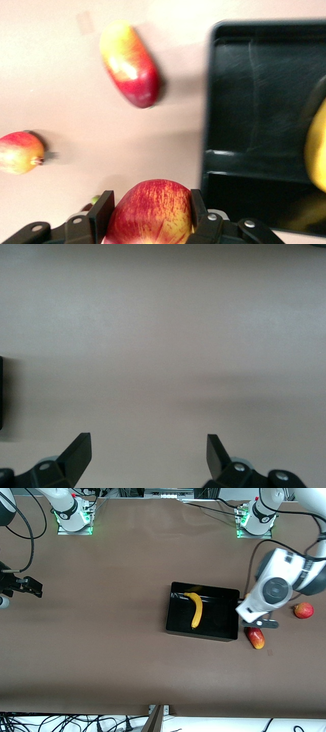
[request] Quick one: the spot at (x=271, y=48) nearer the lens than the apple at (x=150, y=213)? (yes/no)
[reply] no
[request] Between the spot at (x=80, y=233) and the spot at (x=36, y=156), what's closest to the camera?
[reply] spot at (x=80, y=233)
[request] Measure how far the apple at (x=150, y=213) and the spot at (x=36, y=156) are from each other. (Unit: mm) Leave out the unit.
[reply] 331
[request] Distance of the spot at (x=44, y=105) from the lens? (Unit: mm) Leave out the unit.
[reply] 362
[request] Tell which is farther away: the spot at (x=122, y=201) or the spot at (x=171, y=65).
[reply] spot at (x=171, y=65)
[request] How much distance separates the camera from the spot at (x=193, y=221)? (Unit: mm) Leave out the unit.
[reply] 131
